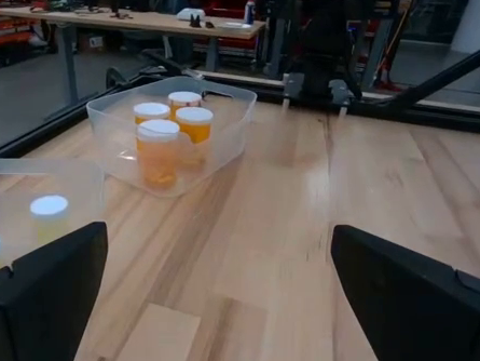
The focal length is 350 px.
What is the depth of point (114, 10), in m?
2.474
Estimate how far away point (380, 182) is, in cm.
45.4
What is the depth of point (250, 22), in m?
2.226
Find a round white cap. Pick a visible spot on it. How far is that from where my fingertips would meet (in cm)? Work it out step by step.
Where the fingertips would meet: pixel (228, 244), depth ≈ 11.0 cm
Round white cap: pixel (191, 115), depth ≈ 42.5 cm
Forward = object depth − fingertip depth = 42.5 − 11.0 = 31.5 cm
Right of the fingertips ≈ -1.5 cm
Down from the fingertips ≈ -10.1 cm
Distance = √(forward² + right² + down²) = √(31.5² + (-1.5)² + (-10.1)²) = 33.1 cm
